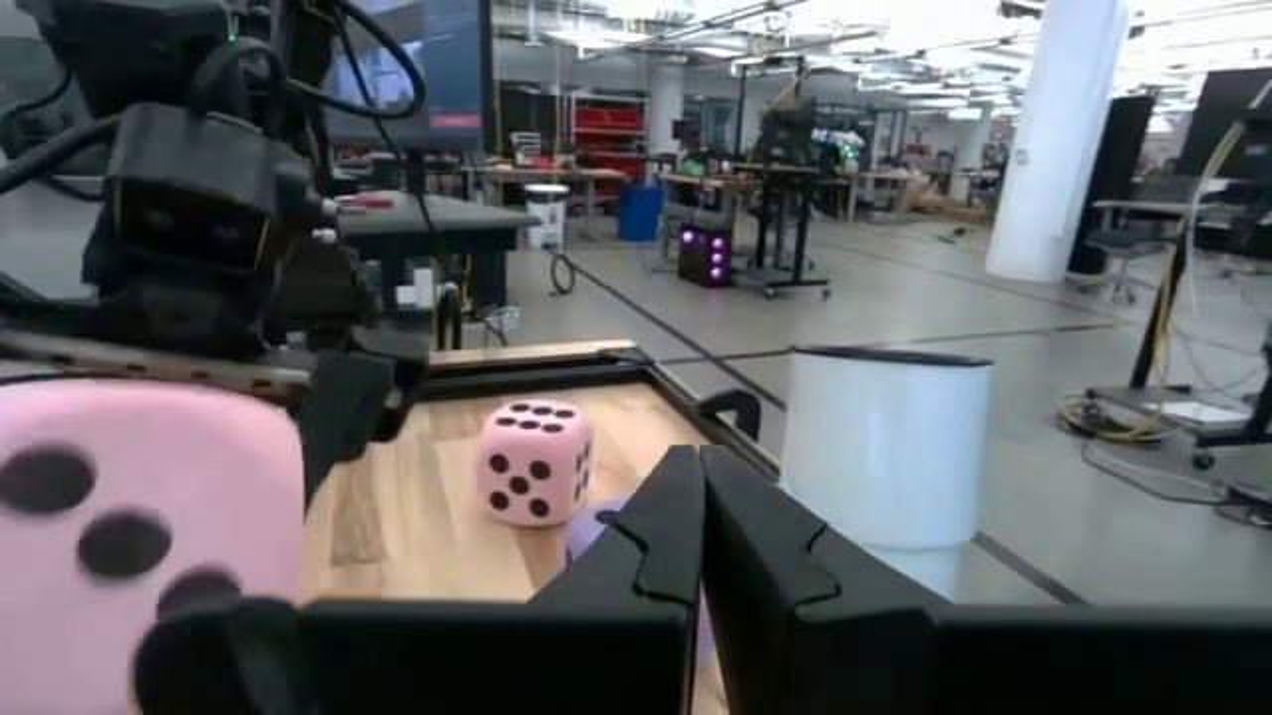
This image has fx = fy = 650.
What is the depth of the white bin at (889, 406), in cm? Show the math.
Physical span: about 9.9 cm
Edges: (781, 459), (979, 479)
Span in pixels = sqrt((979 - 781)^2 + (479 - 459)^2) = 199 px
Distance = focal length * physical span / span in pixels = 650 * 9.9 / 199 = 32.3 cm
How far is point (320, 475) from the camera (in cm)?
23.2
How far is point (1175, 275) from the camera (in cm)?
268.9
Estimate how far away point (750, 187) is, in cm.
485.1
